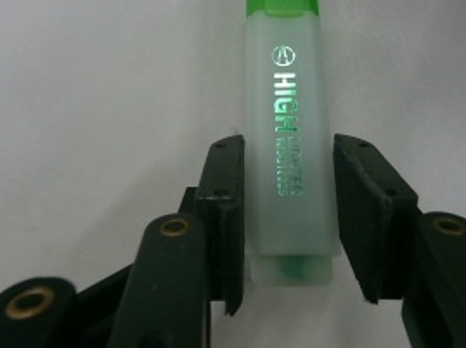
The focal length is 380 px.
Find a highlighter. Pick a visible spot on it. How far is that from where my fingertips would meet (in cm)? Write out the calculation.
Where the fingertips would meet: at (289, 165), depth ≈ 11.4 cm
Highlighter: at (290, 180), depth ≈ 8.3 cm
Forward = object depth − fingertip depth = 8.3 − 11.4 = -3.1 cm
Right of the fingertips ≈ -0.2 cm
Down from the fingertips ≈ 0.1 cm
Total distance = √(forward² + right² + down²) = √((-3.1)² + (-0.2)² + 0.1²) = 3.1 cm
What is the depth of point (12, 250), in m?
0.115
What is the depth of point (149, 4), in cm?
16.1
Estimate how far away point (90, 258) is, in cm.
11.7
